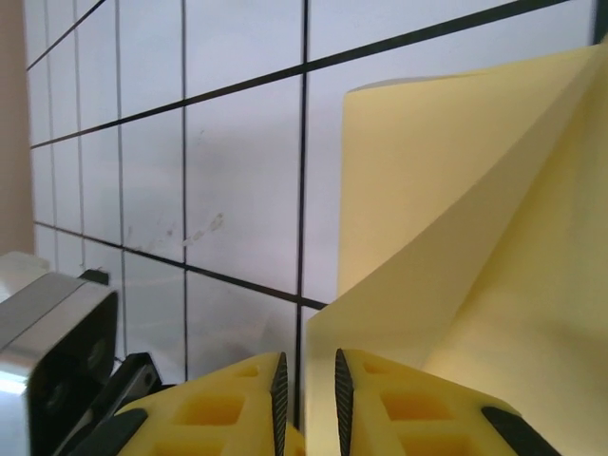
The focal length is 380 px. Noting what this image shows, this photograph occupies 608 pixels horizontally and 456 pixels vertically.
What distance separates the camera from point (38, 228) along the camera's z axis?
50.1cm

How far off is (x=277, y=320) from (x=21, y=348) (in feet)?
0.34

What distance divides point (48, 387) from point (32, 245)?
0.54 metres

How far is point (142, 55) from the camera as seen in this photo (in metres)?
0.26

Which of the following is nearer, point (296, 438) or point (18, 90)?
point (296, 438)

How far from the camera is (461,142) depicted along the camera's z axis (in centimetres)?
11.5

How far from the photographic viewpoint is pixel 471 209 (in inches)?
4.51

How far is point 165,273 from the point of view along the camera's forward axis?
25.5 centimetres

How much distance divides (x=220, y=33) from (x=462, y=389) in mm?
199

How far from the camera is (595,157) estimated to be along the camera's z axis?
0.09 m

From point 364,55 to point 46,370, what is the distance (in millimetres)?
142

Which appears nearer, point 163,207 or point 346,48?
point 346,48

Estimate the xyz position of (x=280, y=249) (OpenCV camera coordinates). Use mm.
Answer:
(-11, 8, 174)

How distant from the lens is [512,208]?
10.7cm

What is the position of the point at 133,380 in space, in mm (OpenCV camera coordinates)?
(-78, 68, 171)

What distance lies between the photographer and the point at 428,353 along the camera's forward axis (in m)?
0.13

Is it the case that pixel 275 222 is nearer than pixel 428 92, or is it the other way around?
pixel 428 92

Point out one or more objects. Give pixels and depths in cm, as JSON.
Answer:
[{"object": "paper", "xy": [456, 238], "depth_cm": 11.8}]
